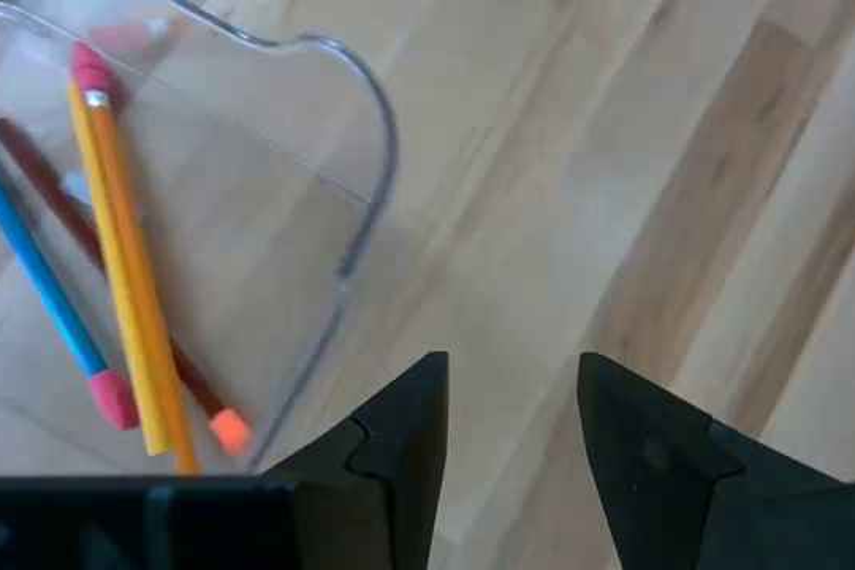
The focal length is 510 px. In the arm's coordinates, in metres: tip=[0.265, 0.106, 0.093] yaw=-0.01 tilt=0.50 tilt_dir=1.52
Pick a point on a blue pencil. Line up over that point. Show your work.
Blue pencil: pixel (37, 262)
Spot straight below the gripper: (494, 373)
Error right in the image: about -0.188 m
Error up in the image: about 0.045 m
Image right, in the arm's axes = (cos(yaw), sin(yaw)) = (cos(-0.01), sin(-0.01)) = (1.000, -0.010)
Image up, in the arm's axes = (-sin(yaw), cos(yaw)) = (0.010, 1.000)
Move = error right * image right + error up * image up = -0.188 * (1.000, -0.010) + 0.045 * (0.010, 1.000) = (-0.188, 0.047) m
New position = tip + move = (0.265, 0.106) + (-0.188, 0.047) = (0.077, 0.153) m
Distance to move = sqrt((-0.188)^2 + 0.047^2) = 0.194 m
Lined up to begin with (within 0.02 m)? 0.194 >= 0.02, so no
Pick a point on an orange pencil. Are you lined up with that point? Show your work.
Orange pencil: pixel (129, 285)
Spot straight below the gripper: (494, 373)
Error right in the image: about -0.145 m
Error up in the image: about 0.035 m
Image right, in the arm's axes = (cos(yaw), sin(yaw)) = (cos(-0.01), sin(-0.01)) = (1.000, -0.010)
Image up, in the arm's axes = (-sin(yaw), cos(yaw)) = (0.010, 1.000)
Move = error right * image right + error up * image up = -0.145 * (1.000, -0.010) + 0.035 * (0.010, 1.000) = (-0.145, 0.036) m
New position = tip + move = (0.265, 0.106) + (-0.145, 0.036) = (0.120, 0.142) m
Distance to move = sqrt((-0.145)^2 + 0.036^2) = 0.149 m
Lined up (within 0.02 m)? 0.149 >= 0.02, so no
